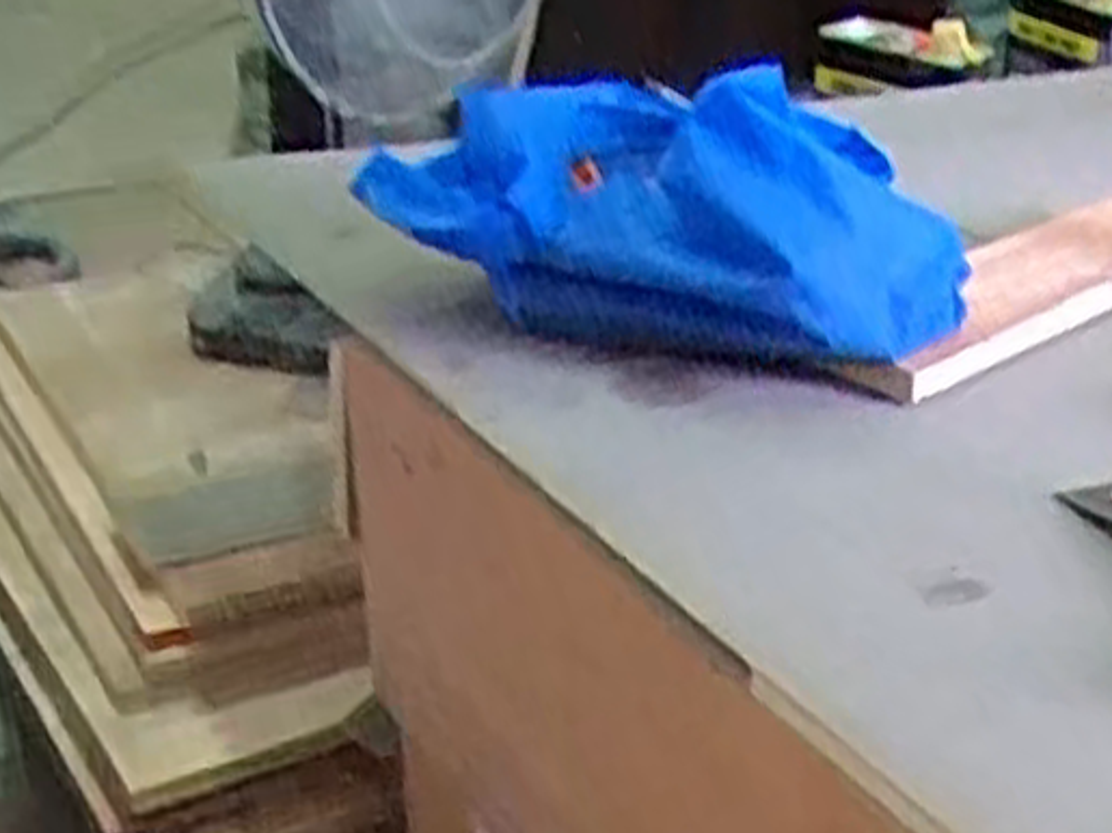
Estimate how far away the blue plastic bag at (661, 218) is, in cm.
85.6
